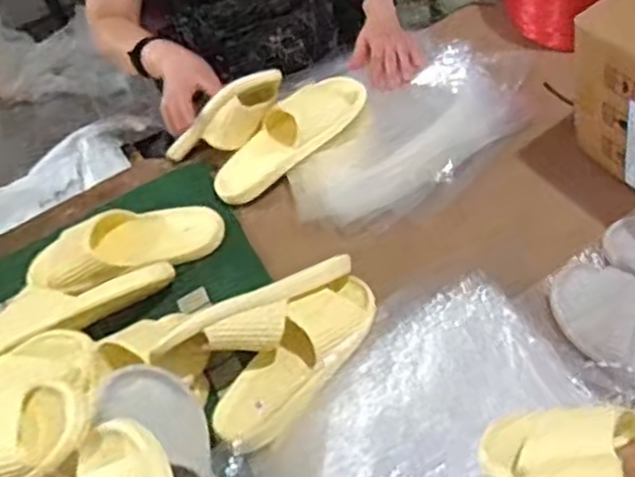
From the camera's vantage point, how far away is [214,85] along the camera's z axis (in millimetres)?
1093

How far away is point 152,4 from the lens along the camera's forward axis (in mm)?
1286

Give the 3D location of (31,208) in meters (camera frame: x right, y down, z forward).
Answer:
(-0.509, -0.060, 1.462)

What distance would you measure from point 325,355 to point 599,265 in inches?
13.78

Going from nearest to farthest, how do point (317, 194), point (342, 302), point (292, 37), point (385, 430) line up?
point (385, 430) → point (342, 302) → point (317, 194) → point (292, 37)

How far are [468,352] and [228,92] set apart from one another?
0.508 metres

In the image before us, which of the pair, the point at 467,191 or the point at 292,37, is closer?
the point at 467,191

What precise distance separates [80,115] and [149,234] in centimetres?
127.2

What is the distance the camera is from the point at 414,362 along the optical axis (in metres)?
0.813

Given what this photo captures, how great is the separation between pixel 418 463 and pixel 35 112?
1745 millimetres

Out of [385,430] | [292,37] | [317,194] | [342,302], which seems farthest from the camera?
[292,37]

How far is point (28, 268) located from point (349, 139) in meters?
0.458

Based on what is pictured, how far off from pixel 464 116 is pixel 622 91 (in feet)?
0.829

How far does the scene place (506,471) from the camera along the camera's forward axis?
0.576 m

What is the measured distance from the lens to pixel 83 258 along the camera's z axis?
3.287 ft

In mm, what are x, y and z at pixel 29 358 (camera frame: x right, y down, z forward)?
(-296, 126, 859)

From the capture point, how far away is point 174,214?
1.020 metres

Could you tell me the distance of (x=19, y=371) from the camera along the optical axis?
2.772 feet

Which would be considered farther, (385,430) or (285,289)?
(285,289)

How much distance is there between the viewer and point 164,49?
3.743ft

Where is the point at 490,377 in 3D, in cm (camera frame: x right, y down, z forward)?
(19.3, 15.4, 77.7)

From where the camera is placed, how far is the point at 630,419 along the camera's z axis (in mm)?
587

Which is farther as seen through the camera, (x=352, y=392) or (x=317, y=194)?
(x=317, y=194)
